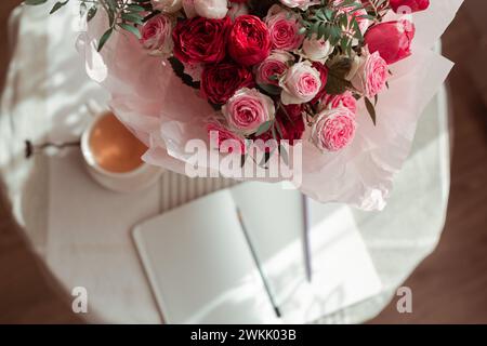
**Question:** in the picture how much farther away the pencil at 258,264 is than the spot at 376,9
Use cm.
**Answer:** 22

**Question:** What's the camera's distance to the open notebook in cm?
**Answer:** 99

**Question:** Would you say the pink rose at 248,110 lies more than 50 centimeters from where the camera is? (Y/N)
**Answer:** Y.

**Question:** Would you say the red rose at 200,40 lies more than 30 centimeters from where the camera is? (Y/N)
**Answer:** Y.

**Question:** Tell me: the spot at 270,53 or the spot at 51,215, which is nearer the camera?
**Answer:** spot at 270,53

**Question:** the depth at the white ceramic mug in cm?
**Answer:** 96

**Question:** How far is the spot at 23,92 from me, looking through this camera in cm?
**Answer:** 101

